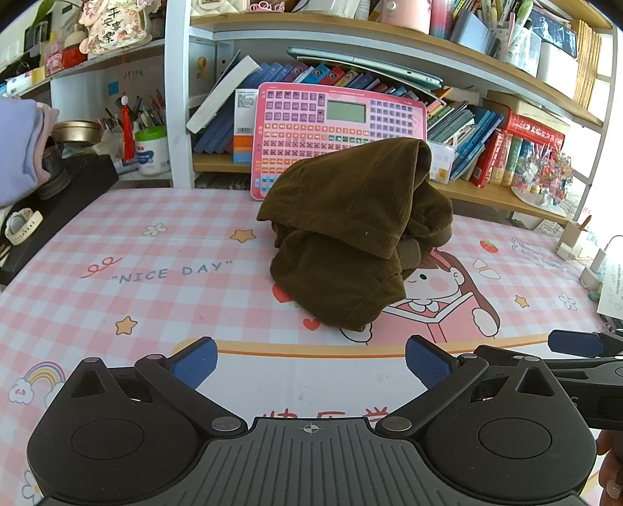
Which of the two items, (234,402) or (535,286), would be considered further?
(535,286)

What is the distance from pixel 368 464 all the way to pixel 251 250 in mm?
335

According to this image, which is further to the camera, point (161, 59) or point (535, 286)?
point (161, 59)

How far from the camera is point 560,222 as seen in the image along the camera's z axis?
53.1cm

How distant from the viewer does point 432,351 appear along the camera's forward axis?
0.364ft

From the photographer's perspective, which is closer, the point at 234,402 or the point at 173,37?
the point at 234,402

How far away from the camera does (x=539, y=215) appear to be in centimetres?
52.9

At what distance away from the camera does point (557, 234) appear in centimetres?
53.4

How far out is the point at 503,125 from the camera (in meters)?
0.499

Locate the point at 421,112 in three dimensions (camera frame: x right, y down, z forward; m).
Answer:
(0.204, -0.295, 0.463)

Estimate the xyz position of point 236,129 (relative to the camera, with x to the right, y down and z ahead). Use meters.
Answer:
(-0.136, -0.250, 0.464)

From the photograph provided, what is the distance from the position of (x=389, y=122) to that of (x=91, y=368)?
0.535m

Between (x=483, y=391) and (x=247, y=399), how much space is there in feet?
0.588

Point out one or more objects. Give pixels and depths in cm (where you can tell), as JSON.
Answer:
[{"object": "white watch", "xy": [21, 224]}, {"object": "pink keyboard toy", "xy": [312, 129], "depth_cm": 45.4}, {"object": "desk mat", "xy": [164, 249], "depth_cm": 35.0}]

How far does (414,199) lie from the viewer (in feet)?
1.065

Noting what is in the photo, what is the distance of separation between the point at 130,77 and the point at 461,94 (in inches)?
34.54

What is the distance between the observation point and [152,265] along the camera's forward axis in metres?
0.322

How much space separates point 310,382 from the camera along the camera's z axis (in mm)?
226
